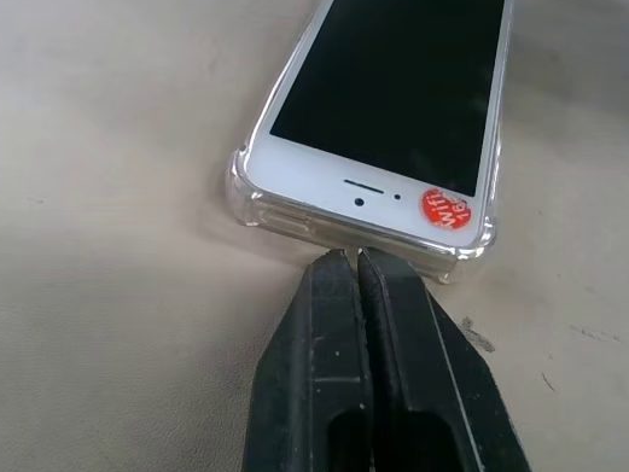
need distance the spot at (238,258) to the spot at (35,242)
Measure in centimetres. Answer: approximately 4.2 cm
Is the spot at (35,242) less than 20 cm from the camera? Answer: yes
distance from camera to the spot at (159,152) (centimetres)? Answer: approximately 11.5 cm
